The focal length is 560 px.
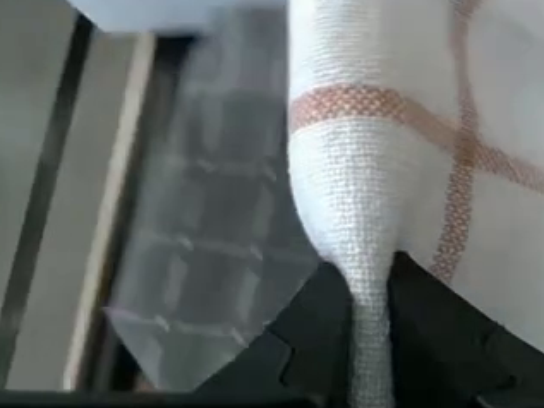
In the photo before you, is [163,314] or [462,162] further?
[163,314]

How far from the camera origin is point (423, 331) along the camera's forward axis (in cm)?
7.3

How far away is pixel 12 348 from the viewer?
132.5 centimetres

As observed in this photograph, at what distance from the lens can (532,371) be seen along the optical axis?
0.06 m

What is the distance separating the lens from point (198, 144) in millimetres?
251

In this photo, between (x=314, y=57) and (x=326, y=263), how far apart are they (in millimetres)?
46

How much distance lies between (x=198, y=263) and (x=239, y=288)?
0.02 metres

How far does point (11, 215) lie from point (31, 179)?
101 mm

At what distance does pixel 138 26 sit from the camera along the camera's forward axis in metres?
0.28

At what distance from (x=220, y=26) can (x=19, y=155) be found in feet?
4.46

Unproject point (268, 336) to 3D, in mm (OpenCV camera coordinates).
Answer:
(0, 17, 71)

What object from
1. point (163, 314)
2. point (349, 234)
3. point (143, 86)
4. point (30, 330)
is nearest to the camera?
point (349, 234)

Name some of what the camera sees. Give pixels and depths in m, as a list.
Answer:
- grey checked cloth (198,239): 0.236 m

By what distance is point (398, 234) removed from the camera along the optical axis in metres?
0.10

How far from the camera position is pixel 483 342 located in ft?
0.22

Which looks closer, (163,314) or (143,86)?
(163,314)

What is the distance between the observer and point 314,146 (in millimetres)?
108

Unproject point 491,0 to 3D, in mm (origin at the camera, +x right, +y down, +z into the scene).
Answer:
(62, -57, 149)
